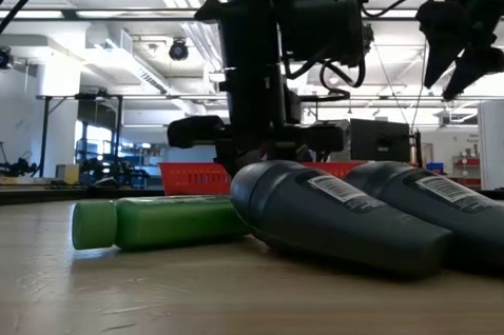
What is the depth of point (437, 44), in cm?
49.2
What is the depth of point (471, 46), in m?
0.515
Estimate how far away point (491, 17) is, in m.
0.474
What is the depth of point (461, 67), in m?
0.538
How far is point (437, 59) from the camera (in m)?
0.488
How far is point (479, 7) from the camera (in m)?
0.475
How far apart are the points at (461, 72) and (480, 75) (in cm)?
2.7
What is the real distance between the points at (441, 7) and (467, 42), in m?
0.096
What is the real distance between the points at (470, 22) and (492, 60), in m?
0.111
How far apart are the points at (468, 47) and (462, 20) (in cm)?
8.7
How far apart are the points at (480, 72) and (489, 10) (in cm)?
8.8
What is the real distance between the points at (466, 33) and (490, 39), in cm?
4.5
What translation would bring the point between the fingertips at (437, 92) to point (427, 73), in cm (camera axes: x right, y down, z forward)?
-2.4, -2.4, -2.3
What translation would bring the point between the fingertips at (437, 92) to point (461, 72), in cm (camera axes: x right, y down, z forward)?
4.3, -3.3, 1.3
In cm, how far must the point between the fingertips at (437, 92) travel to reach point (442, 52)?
6.5
